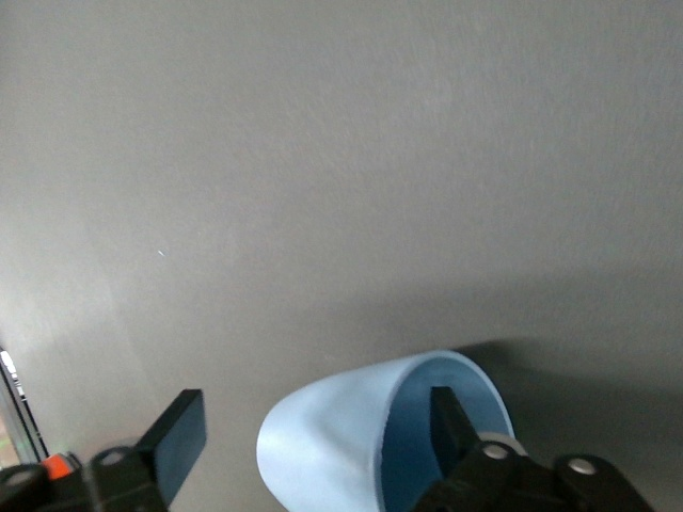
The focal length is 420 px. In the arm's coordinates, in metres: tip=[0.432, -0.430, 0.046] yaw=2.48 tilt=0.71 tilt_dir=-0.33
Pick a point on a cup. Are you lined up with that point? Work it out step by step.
Cup: pixel (331, 453)
Going straight down, the gripper lands at: (318, 416)
Gap right in the image ≈ 0.017 m
Gap up in the image ≈ 0.001 m
Image right, in the arm's axes = (cos(yaw), sin(yaw)) = (cos(2.48), sin(2.48)) = (-0.789, 0.614)
Image up, in the arm's axes = (-sin(yaw), cos(yaw)) = (-0.614, -0.789)
Move = gap right × image right + gap up × image up = 0.017 × (-0.789, 0.614) + 0.001 × (-0.614, -0.789) = (-0.014, 0.010) m
Target = tip + move = (0.432, -0.430) + (-0.014, 0.010) = (0.418, -0.420) m
Length of the move = √((-0.014)² + 0.010²) = 0.017 m
Lined up (within 0.02 m)? 0.017 < 0.02, so yes
